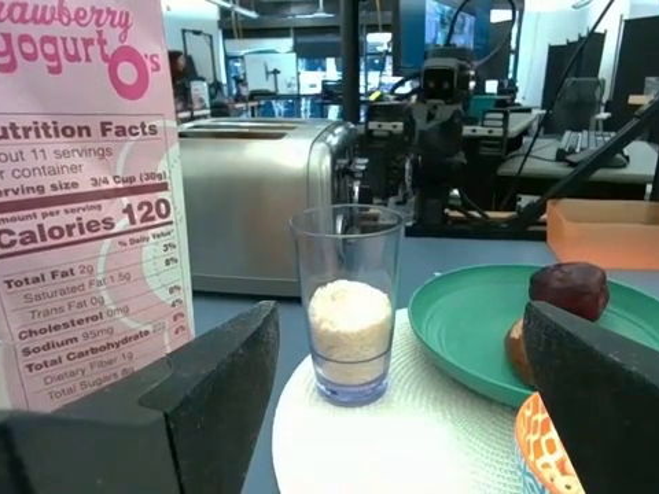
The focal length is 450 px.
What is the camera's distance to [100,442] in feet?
0.154

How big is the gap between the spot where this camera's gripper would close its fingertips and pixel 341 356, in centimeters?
23.4

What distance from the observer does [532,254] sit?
0.654m

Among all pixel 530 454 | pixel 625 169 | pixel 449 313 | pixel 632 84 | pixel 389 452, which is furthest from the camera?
pixel 632 84

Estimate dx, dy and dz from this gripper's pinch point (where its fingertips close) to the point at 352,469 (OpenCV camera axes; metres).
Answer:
(-0.003, 0.130, 0.187)

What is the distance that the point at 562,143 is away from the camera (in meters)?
1.125

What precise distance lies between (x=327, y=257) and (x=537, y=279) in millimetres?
266

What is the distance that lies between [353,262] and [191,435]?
241mm

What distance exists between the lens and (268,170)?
1.594 ft

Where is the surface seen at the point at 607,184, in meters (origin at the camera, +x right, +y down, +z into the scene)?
(0.568, -0.128, 0.865)

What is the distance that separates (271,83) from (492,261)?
4.312 meters

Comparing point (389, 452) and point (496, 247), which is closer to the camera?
point (389, 452)

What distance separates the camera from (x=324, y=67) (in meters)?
4.443

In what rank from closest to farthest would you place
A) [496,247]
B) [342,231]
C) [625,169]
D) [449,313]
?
[342,231]
[449,313]
[496,247]
[625,169]

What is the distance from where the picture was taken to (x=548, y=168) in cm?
92.3

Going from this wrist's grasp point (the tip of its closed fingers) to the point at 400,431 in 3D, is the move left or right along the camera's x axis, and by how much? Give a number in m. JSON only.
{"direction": "right", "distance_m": 0.035}

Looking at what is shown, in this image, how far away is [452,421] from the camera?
0.331 metres

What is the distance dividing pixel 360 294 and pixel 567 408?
231mm

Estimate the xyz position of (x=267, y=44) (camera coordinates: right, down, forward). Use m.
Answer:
(-0.607, -1.999, 4.449)

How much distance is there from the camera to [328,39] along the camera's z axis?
4360mm

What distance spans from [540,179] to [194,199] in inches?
29.04

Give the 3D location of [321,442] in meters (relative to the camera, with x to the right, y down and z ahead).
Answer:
(-0.005, 0.141, 0.319)

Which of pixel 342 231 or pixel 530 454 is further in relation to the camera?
pixel 342 231

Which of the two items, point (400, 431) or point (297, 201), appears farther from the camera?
point (297, 201)

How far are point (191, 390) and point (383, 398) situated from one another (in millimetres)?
319

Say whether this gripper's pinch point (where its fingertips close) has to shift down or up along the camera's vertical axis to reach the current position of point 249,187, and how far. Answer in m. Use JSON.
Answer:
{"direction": "up", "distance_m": 0.085}

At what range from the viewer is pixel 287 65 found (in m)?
4.453
